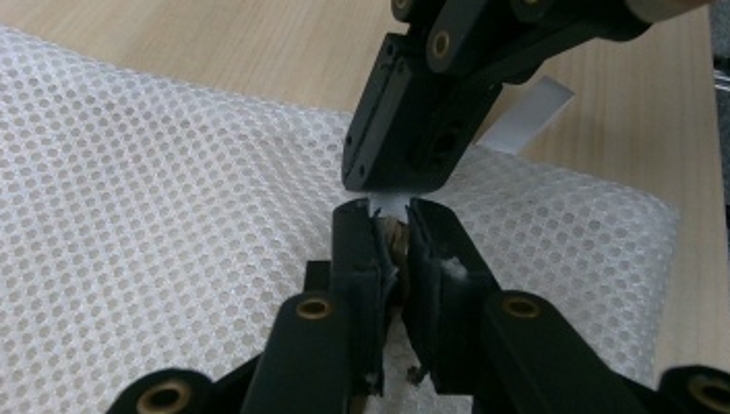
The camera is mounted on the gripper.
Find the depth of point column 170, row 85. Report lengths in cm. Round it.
Relative to the camera, point column 170, row 85 sits at a depth of 14 centimetres.
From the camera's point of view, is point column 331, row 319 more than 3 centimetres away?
Yep.
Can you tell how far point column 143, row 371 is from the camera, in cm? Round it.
Along the camera's viewing axis, point column 143, row 371 is 10 centimetres out.
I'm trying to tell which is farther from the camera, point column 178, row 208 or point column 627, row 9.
For point column 178, row 208 versus point column 627, row 9, the deeper object is point column 178, row 208.
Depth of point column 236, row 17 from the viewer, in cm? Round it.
The z-distance from the camera to point column 236, row 17 is 16 centimetres.
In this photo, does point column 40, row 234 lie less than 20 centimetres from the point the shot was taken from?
Yep.
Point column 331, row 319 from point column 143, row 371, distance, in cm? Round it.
The distance of point column 331, row 319 from point column 143, row 371 is about 6 centimetres.
